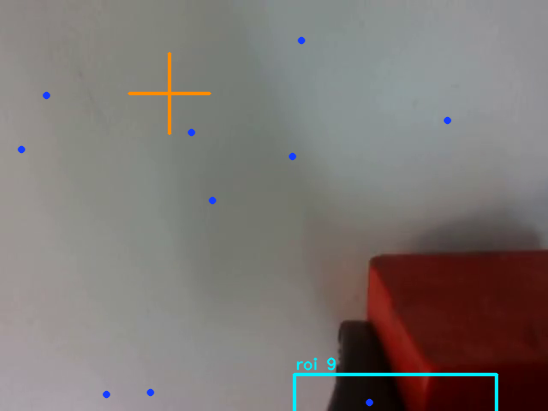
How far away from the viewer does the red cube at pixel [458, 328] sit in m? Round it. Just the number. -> 0.08
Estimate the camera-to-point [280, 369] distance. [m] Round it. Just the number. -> 0.12
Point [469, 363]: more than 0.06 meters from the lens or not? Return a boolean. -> True
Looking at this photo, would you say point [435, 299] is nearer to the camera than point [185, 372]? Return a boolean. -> True
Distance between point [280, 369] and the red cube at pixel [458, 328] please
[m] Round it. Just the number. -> 0.05
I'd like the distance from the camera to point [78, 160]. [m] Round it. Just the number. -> 0.11
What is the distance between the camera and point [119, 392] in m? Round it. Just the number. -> 0.12
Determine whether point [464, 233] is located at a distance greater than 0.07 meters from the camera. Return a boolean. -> True
